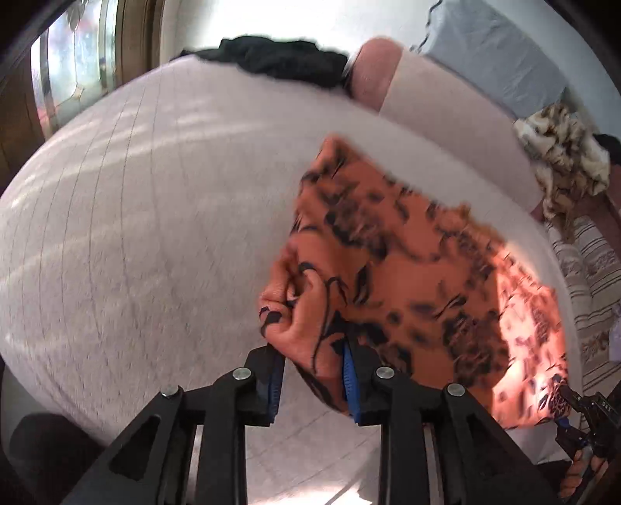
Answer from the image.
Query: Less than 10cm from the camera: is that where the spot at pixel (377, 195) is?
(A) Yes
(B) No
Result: (B)
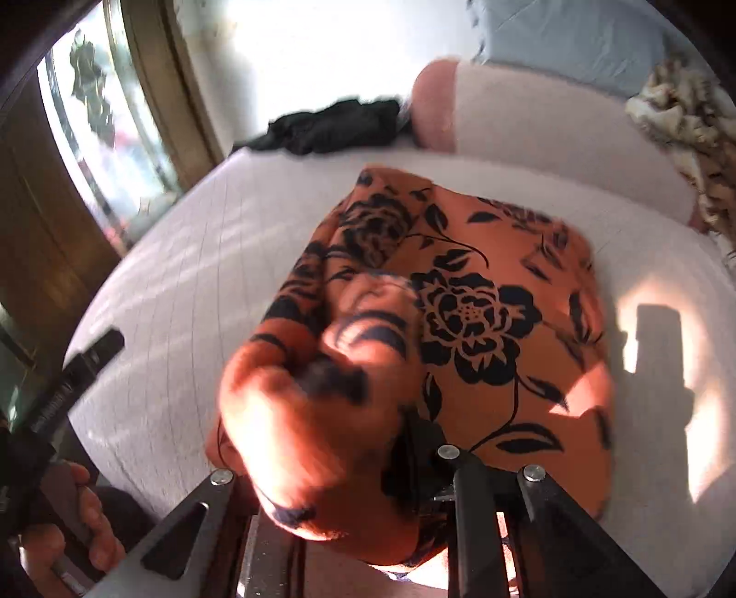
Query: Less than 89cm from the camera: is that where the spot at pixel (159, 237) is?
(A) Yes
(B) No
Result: (A)
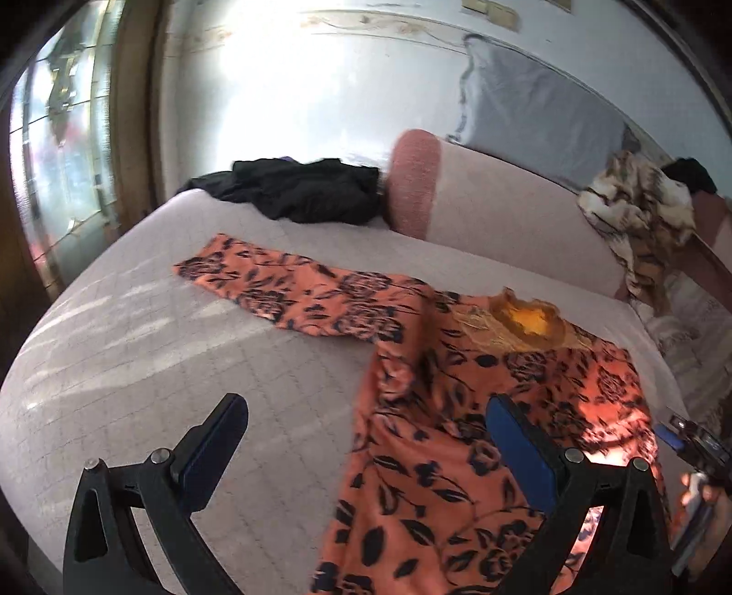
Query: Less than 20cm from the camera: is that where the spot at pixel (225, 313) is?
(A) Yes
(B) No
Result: (B)
